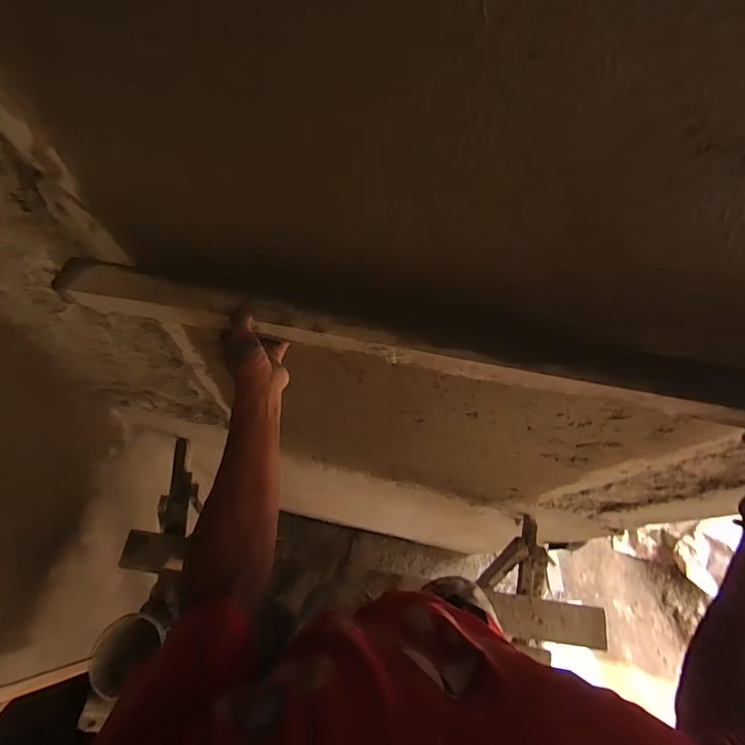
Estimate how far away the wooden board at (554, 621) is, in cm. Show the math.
Opposite edges: (494, 610), (606, 628)
True size ≈ 34.4 cm
Apparent size = √((606 − 494)² + (628 − 610)²) = 113 px
Focal length ≈ 430 px
Distance = focal length × true size / apparent size = 430 × 34.4 / 113 = 130.9 cm
